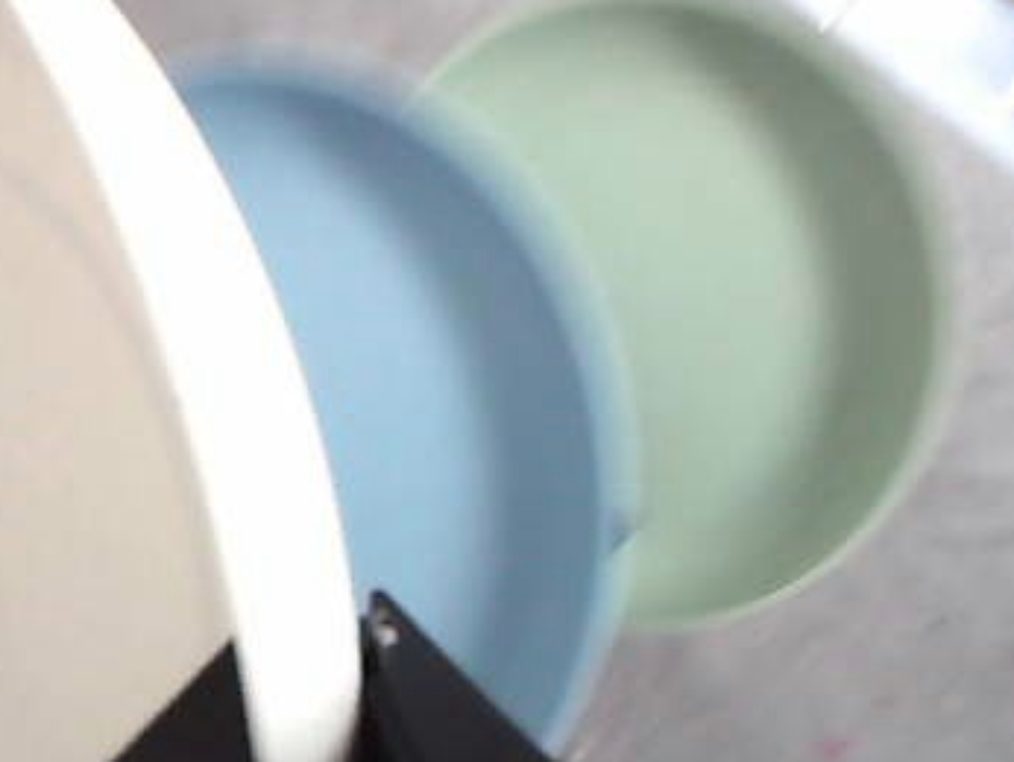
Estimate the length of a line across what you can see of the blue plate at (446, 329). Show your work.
Actual size ≈ 15.1 cm
Opposite edges: (345, 74), (572, 718)
Size in pixels = √((572 - 345)² + (718 - 74)²) = 683 px
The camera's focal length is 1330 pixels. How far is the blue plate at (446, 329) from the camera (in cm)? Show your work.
Distance = focal length × actual size / size in pixels = 1330 × 15.1 / 683 = 29.4 cm
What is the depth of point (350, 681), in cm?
9.9
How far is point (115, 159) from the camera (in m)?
0.096
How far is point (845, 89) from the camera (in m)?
0.382
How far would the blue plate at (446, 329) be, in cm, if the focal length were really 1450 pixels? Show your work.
Distance = focal length × actual size / size in pixels = 1450 × 15.1 / 683 = 32.1 cm
